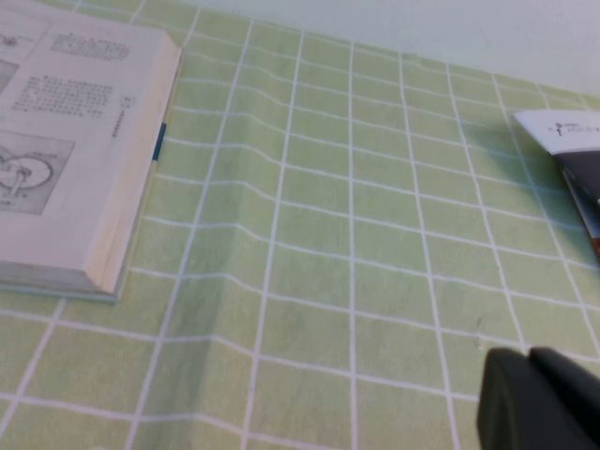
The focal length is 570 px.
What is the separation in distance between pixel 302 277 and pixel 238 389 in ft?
0.261

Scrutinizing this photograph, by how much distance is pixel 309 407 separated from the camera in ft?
0.831

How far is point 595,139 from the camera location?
46.1 centimetres

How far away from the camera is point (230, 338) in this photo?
0.266m

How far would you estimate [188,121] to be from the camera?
392mm

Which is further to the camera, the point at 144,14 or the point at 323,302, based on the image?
the point at 144,14

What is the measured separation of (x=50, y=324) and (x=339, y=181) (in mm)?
204

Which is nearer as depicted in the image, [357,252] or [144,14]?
[357,252]

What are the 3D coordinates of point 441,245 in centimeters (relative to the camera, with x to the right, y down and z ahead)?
(9.0, 0.5, 36.0)

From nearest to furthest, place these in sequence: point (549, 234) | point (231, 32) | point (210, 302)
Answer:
point (210, 302) < point (549, 234) < point (231, 32)

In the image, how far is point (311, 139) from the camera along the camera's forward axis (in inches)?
16.28

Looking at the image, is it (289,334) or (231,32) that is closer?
(289,334)

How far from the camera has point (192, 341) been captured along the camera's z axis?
10.26 inches

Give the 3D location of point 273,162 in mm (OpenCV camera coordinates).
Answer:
(-17, -50, 378)

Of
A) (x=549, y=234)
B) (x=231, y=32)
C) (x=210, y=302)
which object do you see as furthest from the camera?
(x=231, y=32)

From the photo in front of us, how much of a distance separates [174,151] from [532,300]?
0.784 feet

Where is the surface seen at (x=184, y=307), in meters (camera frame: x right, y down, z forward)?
(-0.055, 0.034, 0.274)

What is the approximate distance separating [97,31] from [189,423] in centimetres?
31.2

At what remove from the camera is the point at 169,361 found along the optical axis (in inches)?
9.94

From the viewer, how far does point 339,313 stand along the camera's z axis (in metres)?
0.297

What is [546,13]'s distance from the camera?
0.535 metres

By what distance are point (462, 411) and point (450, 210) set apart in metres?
0.158

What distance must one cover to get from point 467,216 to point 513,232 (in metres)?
0.033
